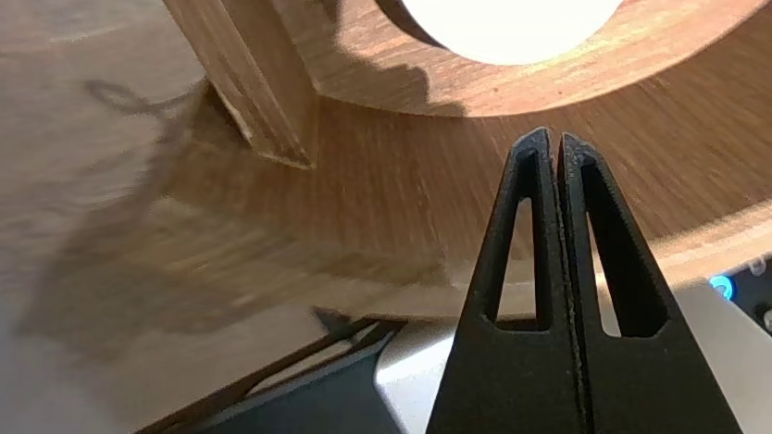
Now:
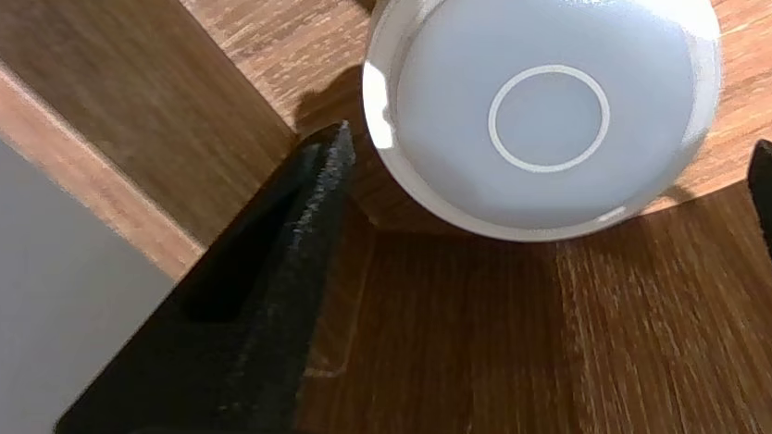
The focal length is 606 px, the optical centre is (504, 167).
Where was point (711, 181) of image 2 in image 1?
[600, 84]
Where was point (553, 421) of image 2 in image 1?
[493, 217]
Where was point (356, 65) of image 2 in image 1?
out of view
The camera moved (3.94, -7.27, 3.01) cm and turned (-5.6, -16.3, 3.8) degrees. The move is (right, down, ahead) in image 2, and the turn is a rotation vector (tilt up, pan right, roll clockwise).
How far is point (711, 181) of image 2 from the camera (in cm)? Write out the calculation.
Match in image 1: (600, 84)
Lens distortion: small
With the camera's turn undone = (600, 84) rotated by (5.6, 16.3, -3.8) degrees = (786, -1)
Disparity in y = -1 - 181 = -182 px
Pixels from centre = -1 - 167 = -168 px
Depth = (focal length · move down - pixels from centre · move ahead) / disparity = (606 · (-7.27) - (-168) · 3.01) / (-182) = (-4405.62 - (-505.68)) / (-182) = -3899.94 / (-182) = 21.4 cm
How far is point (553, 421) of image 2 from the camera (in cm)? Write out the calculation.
Match in image 1: (493, 217)
Lens distortion: small
With the camera's turn undone = (493, 217) rotated by (5.6, 16.3, -3.8) degrees = (671, 153)
Disparity in y = 153 - 421 = -268 px
Pixels from centre = 153 - 167 = -14 px
Depth = (focal length · move down - pixels from centre · move ahead) / disparity = (606 · (-7.27) - (-14) · 3.01) / (-268) = (-4405.62 - (-42.14)) / (-268) = -4363.48 / (-268) = 16.3 cm
